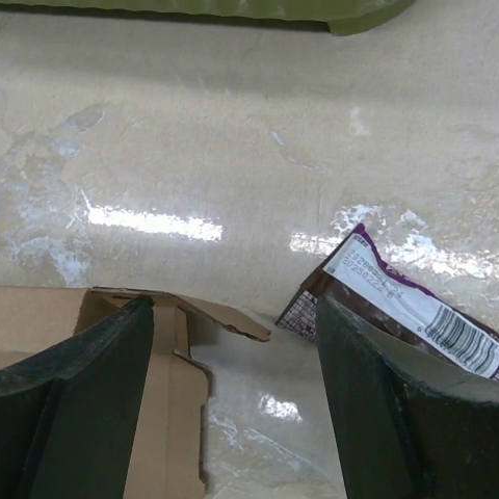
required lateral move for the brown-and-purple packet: right
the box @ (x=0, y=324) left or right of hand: left
